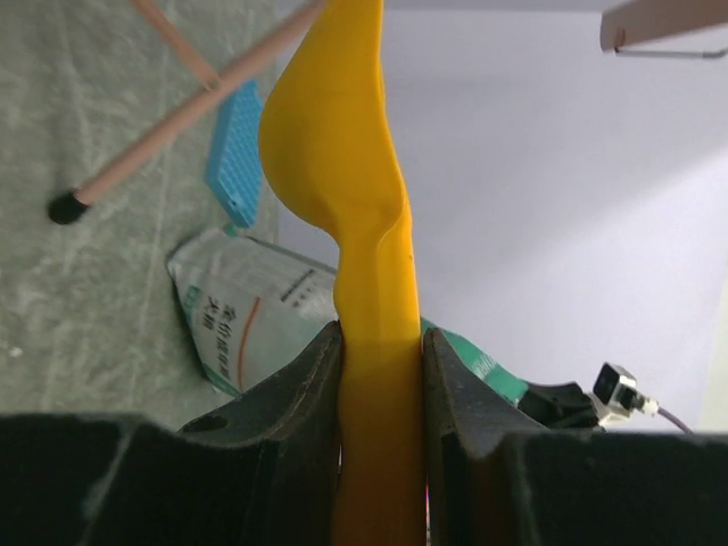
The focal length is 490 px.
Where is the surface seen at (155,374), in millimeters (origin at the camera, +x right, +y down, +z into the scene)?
(-209, 103, 514)

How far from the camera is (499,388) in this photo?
19.71 inches

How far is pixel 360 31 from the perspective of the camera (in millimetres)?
150

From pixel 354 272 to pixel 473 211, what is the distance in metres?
0.811

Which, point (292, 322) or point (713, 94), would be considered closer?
point (292, 322)

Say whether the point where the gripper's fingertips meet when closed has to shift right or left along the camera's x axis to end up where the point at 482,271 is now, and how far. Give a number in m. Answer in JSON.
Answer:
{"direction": "right", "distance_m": 0.221}

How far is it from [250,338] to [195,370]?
0.160 m

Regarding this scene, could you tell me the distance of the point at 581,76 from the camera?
0.856 metres

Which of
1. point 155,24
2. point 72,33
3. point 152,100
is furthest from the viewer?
point 152,100

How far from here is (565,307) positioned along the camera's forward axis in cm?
91.8

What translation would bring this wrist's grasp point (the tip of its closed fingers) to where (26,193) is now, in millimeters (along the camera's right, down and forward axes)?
(-233, -71, 200)

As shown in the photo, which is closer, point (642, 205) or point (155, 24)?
point (155, 24)

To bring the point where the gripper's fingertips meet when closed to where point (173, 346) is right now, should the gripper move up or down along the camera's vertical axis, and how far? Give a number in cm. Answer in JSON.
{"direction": "down", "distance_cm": 6.1}

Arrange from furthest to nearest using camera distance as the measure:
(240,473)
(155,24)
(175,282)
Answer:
(175,282) > (155,24) > (240,473)

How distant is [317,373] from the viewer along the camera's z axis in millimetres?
103

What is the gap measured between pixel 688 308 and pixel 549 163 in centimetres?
39.5

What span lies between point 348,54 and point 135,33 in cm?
40.8

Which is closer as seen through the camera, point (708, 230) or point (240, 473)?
point (240, 473)

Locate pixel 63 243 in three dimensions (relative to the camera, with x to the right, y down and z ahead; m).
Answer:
(-0.222, -0.021, 0.384)

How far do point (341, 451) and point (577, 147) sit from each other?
2.947 ft

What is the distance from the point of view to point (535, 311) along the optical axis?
3.033 feet

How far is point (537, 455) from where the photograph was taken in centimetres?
3.3

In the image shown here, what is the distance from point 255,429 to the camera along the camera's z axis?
7.4 cm

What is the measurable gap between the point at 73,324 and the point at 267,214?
48.6 centimetres

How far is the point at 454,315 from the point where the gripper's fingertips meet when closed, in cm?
81.3

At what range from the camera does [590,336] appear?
92.1 centimetres

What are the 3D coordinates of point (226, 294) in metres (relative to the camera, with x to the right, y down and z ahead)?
(-0.135, 0.021, 0.503)
